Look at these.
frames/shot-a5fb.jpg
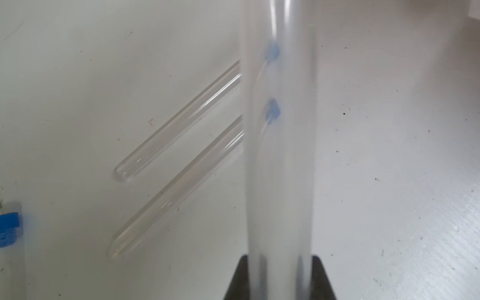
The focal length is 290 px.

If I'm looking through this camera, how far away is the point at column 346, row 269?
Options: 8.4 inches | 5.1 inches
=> 8.4 inches
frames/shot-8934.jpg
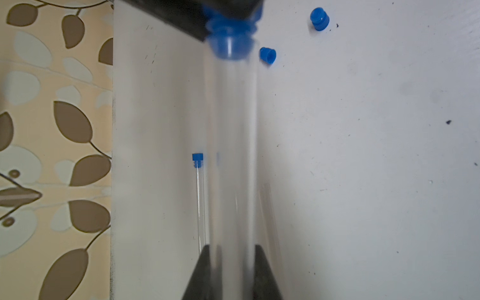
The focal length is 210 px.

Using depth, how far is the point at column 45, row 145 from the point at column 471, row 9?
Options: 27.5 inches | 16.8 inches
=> 27.5 inches
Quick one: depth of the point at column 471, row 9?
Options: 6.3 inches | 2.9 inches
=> 6.3 inches
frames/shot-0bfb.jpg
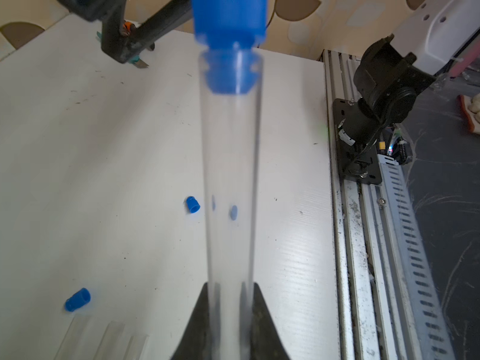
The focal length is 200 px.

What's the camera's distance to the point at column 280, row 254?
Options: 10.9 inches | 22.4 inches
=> 10.9 inches
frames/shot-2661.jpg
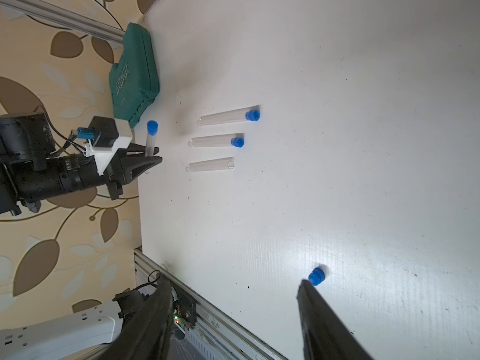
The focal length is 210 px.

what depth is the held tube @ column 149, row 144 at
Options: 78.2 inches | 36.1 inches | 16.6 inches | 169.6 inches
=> 16.6 inches
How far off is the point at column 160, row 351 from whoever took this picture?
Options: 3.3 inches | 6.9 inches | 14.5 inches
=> 3.3 inches
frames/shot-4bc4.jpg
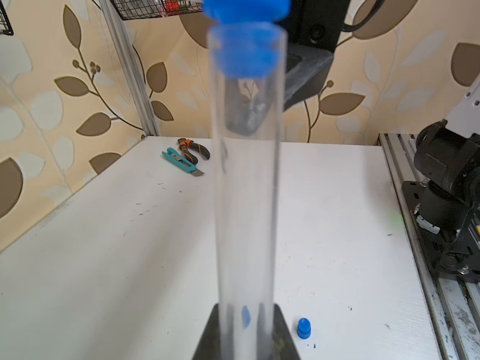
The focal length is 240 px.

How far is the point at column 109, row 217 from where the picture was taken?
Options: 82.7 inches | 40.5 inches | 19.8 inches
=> 19.8 inches
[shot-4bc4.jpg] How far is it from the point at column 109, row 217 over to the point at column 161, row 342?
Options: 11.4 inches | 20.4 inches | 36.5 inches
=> 11.4 inches
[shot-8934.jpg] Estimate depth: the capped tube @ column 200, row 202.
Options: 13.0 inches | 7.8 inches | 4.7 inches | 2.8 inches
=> 13.0 inches
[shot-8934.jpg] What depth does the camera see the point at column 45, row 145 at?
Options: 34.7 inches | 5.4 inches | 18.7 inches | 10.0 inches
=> 18.7 inches
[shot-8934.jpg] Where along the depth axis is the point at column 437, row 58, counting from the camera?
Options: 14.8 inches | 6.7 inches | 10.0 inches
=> 6.7 inches
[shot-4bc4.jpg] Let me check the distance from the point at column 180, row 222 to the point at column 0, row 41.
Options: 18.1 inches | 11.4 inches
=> 18.1 inches
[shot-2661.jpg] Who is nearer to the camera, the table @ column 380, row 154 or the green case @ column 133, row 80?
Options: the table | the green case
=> the table
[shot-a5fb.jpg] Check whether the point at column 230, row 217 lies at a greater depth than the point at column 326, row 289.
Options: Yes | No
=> Yes
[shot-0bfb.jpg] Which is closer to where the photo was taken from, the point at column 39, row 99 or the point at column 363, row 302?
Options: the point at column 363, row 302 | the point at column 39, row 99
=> the point at column 363, row 302
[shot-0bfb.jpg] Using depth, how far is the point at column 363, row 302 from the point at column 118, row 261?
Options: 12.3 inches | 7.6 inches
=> 12.3 inches
